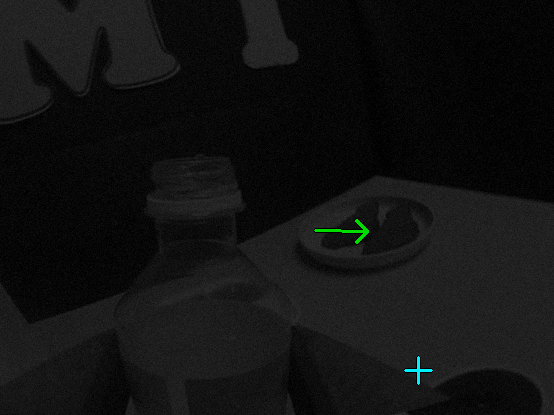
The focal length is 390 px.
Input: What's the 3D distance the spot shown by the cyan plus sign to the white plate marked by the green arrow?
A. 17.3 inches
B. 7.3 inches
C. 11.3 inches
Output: C.
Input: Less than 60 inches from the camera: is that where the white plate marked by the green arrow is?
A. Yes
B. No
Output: A.
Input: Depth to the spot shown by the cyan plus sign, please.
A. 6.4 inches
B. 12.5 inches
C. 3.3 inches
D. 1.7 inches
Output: B.
